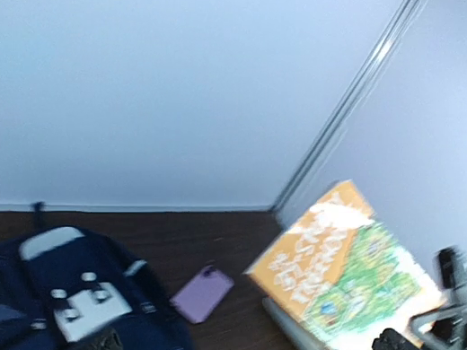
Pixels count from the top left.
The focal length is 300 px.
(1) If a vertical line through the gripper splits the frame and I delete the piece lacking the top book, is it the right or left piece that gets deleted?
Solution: Left
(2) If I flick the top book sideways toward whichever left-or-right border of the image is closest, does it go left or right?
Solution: Right
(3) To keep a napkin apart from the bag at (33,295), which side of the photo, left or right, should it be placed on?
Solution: Right
